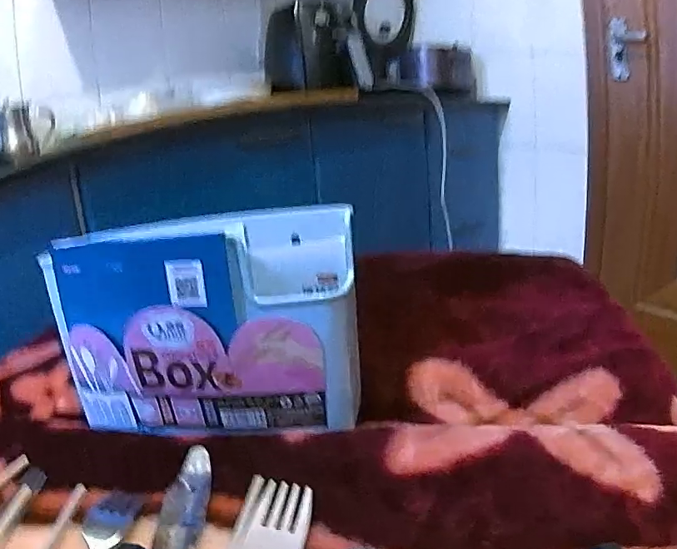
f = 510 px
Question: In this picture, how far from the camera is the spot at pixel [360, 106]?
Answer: 105.8 cm

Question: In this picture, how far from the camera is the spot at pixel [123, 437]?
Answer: 28.2 cm

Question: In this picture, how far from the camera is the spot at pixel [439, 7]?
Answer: 151.3 cm

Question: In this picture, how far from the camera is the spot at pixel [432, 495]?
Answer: 21.0 cm

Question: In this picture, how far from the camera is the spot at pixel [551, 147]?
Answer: 141.3 cm

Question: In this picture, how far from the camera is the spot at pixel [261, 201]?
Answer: 92.7 cm

